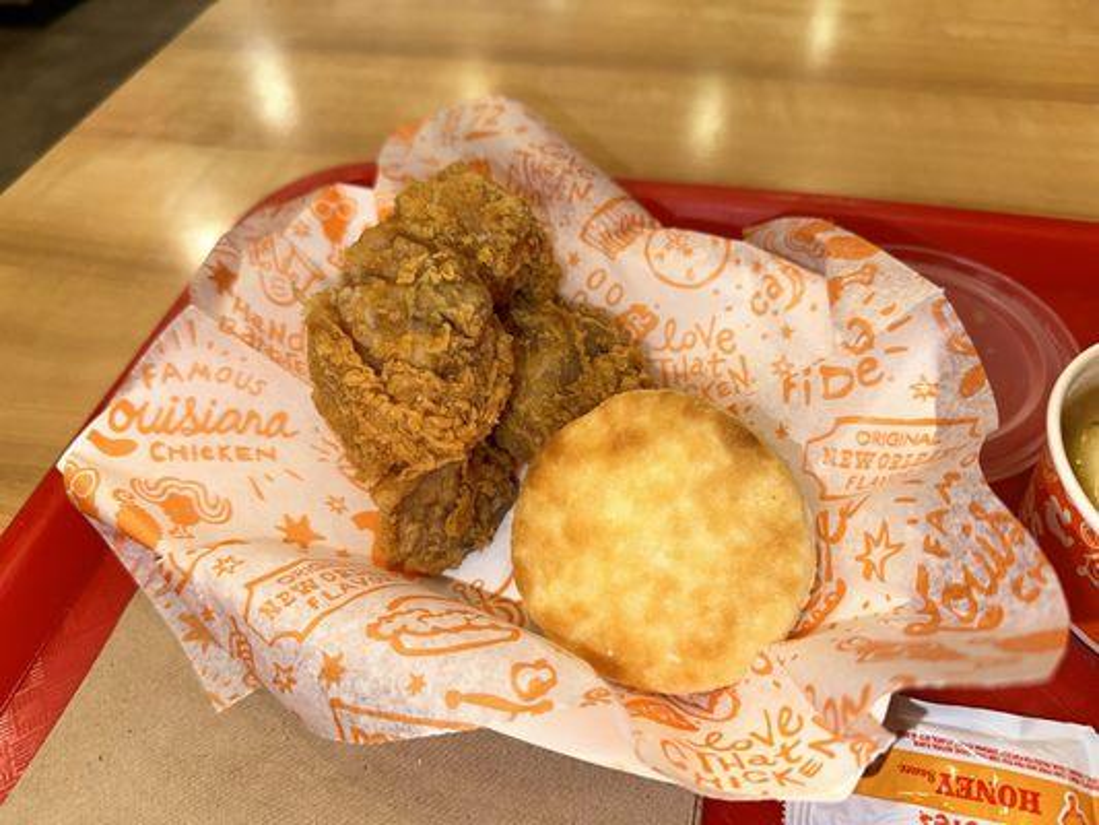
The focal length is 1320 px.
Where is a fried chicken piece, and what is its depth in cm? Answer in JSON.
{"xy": [454, 364], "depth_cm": 34.0}
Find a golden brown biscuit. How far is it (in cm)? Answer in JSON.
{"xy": [662, 543], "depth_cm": 33.3}
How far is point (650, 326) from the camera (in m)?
0.40
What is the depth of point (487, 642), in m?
0.32
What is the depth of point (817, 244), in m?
0.38
